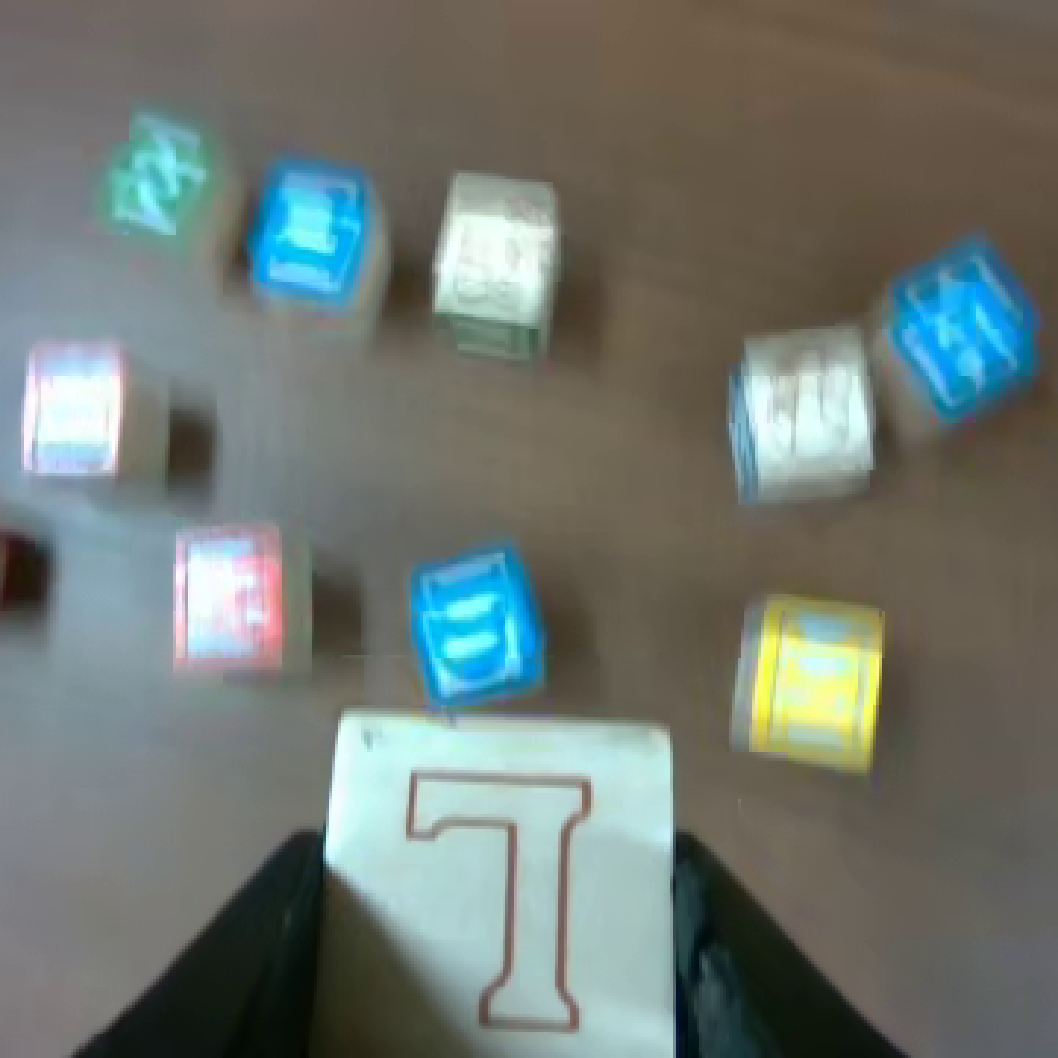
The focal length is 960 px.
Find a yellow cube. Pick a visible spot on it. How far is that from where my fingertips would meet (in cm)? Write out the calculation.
Where the fingertips would meet: pixel (494, 876), depth ~ 9.5 cm
Yellow cube: pixel (815, 642), depth ~ 23.5 cm
Forward = object depth - fingertip depth = 23.5 - 9.5 = 14.0 cm
Right of the fingertips ~ 7.9 cm
Down from the fingertips ~ -0.6 cm
Distance = sqrt(forward**2 + right**2 + down**2) = sqrt(14.0**2 + 7.9**2 + (-0.6)**2) = 16.1 cm
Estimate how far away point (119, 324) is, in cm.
29.6
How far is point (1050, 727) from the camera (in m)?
0.26
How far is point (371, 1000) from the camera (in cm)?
8.3
